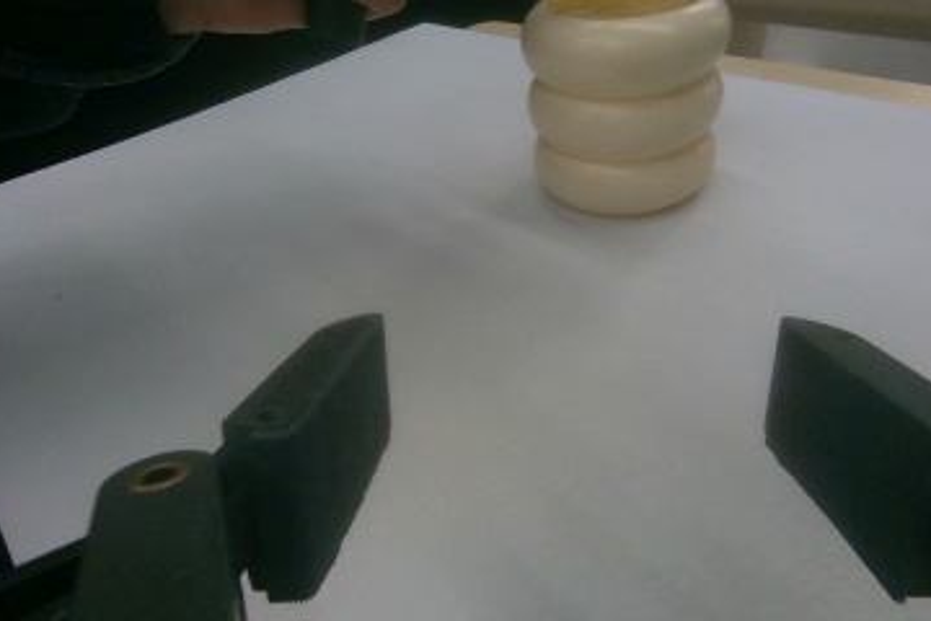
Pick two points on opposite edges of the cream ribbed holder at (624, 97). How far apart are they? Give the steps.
True size ≈ 9.7 cm
Edge pixels: (532, 109), (721, 106)
Size in pixels = √((721 - 532)² + (109 - 106)²) = 189 px
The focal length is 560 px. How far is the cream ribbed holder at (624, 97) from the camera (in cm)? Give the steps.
Depth = focal length · true size / size in pixels = 560 · 9.7 / 189 = 28.7 cm
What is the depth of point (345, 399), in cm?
7.8
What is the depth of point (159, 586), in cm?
4.8
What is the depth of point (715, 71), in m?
0.283
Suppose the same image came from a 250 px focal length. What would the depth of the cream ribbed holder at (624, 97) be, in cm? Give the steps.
Depth = focal length · true size / size in pixels = 250 · 9.7 / 189 = 12.8 cm
